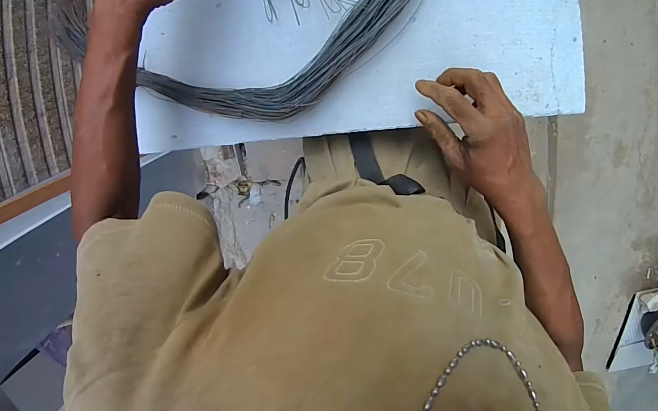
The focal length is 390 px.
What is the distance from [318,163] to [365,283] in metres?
0.257

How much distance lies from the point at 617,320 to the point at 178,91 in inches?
77.66

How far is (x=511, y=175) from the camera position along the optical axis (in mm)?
323

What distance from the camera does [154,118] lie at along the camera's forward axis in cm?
43.5

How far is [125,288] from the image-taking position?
0.205 metres

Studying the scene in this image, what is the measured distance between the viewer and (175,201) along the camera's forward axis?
26.7cm

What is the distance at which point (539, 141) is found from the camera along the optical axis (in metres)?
1.195

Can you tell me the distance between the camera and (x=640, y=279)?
51.62 inches

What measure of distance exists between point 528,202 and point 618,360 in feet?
6.467

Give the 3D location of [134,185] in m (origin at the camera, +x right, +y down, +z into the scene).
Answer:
(-0.185, -0.014, 0.334)

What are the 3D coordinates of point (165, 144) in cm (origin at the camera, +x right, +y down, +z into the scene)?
(-20.7, -7.0, 45.2)

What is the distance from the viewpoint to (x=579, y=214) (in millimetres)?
1260

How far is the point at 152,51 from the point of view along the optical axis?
40.6 centimetres

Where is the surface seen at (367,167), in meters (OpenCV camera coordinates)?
(0.042, -0.041, 0.419)

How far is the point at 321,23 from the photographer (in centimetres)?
35.9
